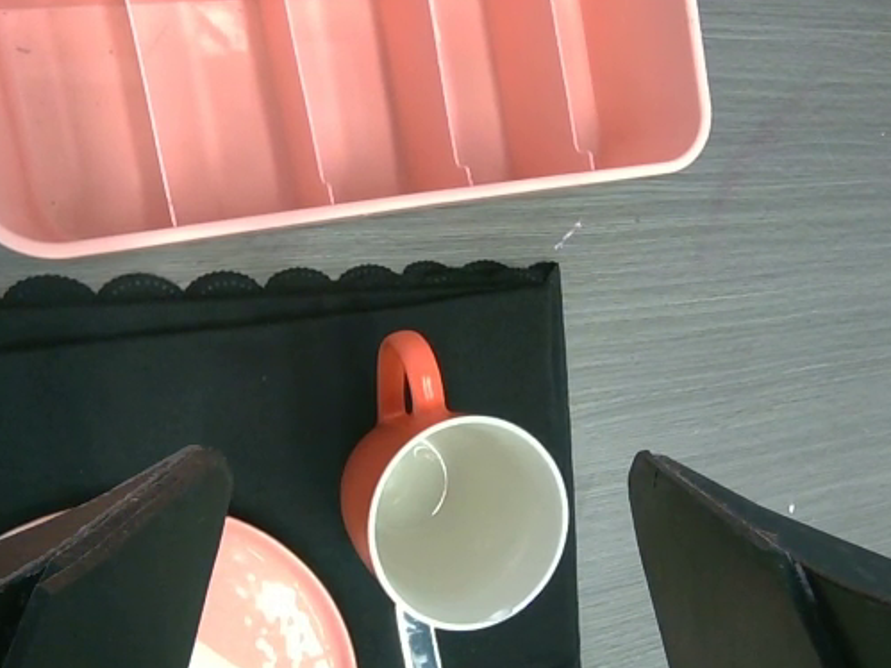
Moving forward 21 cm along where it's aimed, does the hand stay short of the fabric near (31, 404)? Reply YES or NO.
NO
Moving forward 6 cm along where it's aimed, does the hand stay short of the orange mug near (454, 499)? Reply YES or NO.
YES
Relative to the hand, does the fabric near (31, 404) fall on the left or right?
For the fabric near (31, 404), it's left.
